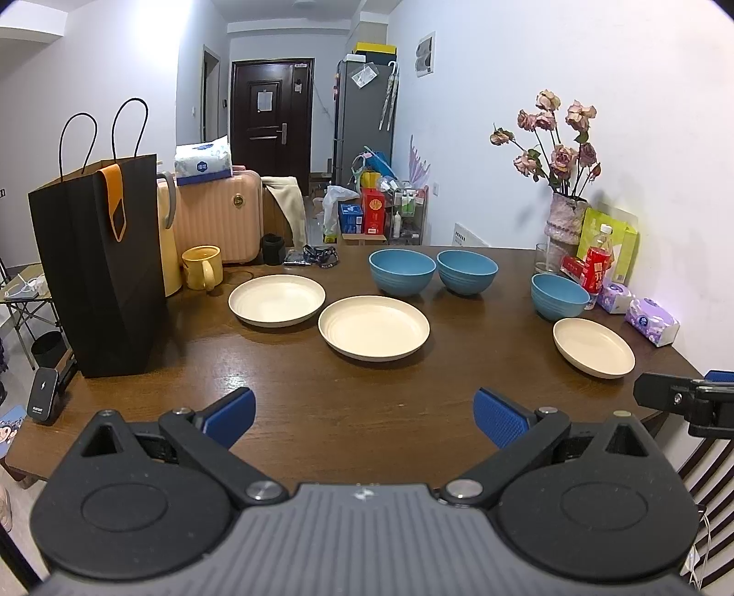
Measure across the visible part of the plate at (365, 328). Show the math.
Real size: about 20.6 cm
Opposite edges: (319, 328), (429, 328)
Apparent size = 429 - 319 = 110 px
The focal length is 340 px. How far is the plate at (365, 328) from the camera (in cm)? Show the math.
Distance = focal length * real size / apparent size = 340 * 20.6 / 110 = 63.7 cm
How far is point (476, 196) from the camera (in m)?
1.77
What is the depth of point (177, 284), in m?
0.75
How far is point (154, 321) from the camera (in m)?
0.60
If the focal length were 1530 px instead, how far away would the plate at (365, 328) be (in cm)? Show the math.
Distance = focal length * real size / apparent size = 1530 * 20.6 / 110 = 286.5 cm
